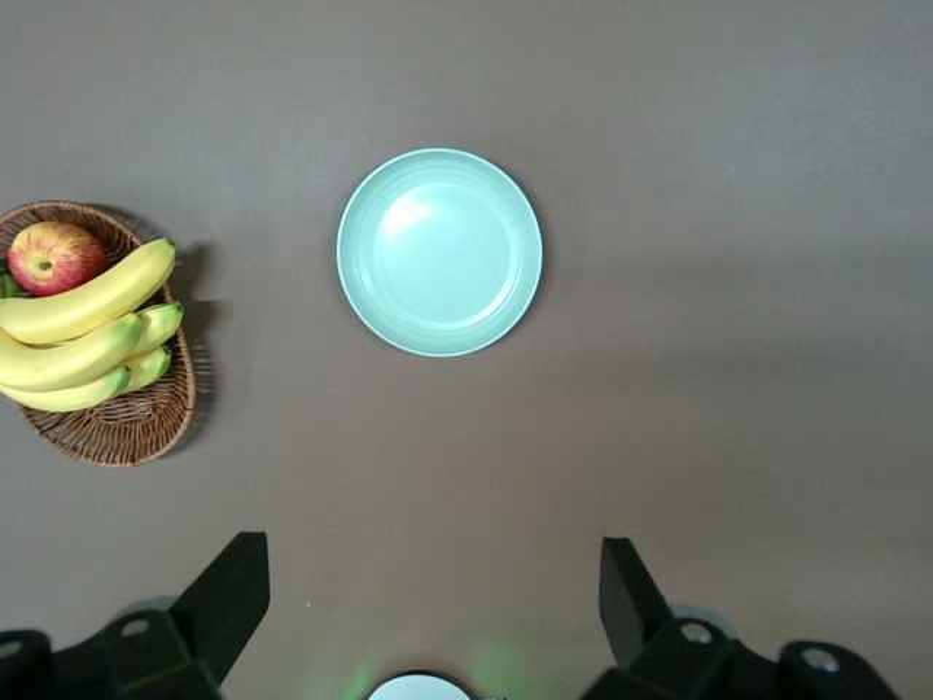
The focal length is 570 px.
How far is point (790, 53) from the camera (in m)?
0.510
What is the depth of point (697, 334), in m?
0.577
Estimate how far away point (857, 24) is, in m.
0.502
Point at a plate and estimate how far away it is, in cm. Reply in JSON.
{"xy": [439, 239], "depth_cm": 56.1}
